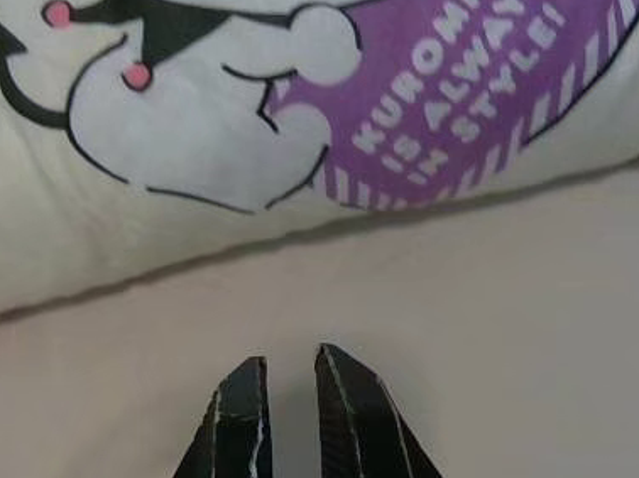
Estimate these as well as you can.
Question: From the surface at [406, 119], how far is the surface at [352, 184], in centimetres?
Answer: 2.9 cm

Question: Depth reading at the surface at [85, 309], in centimetres?
Answer: 27.5 cm

Question: Report the depth value at the surface at [352, 184]. Answer in centimetres.
Answer: 24.2 cm

Question: Find the depth of the surface at [0, 195]. Answer in centimetres.
Answer: 22.5 cm

Question: Is the surface at [406, 119] nearer to the camera than the surface at [235, 377], or the other way round?
Answer: the surface at [235, 377]

Question: What's the distance to the surface at [362, 391] from the camera position, in centimetres?
Answer: 9.3 cm

Question: Need depth of the surface at [516, 385] from the camera. Answer in centimetres.
Answer: 25.1 cm

